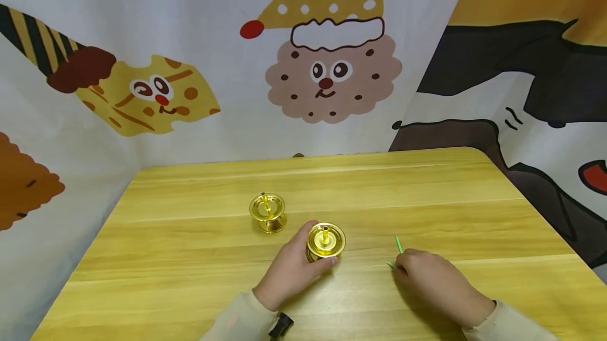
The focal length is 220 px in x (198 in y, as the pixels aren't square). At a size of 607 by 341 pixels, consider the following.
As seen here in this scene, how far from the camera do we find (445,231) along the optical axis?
1.575 feet

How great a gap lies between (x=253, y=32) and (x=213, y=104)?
186 millimetres

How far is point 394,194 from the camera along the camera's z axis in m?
0.552

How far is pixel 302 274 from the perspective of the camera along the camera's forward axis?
333 millimetres

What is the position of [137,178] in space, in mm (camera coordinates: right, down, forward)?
(-449, 24, 607)

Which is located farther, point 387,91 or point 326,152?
point 326,152

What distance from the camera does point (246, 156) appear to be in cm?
64.0

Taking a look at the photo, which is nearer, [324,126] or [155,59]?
[155,59]

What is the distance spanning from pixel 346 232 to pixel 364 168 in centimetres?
21.4

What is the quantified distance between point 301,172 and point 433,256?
0.357 metres

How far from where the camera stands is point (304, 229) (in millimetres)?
395

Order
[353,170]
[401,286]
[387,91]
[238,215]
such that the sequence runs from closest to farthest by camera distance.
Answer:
[401,286] → [387,91] → [238,215] → [353,170]

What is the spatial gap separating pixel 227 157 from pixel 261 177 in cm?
12.9

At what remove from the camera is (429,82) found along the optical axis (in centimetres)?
47.2

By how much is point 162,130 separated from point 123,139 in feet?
0.304

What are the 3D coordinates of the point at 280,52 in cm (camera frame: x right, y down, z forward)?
(-3.7, -23.2, 39.4)

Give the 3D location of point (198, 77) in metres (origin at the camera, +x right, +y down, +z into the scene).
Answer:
(-0.198, -0.198, 0.424)

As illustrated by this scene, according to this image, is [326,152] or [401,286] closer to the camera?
[401,286]

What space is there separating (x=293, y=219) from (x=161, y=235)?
294 mm

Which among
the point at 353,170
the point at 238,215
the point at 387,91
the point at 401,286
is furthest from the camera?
the point at 353,170

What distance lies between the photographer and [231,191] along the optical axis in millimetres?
570

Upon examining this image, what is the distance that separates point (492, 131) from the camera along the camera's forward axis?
0.600 m

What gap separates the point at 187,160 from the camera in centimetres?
63.1
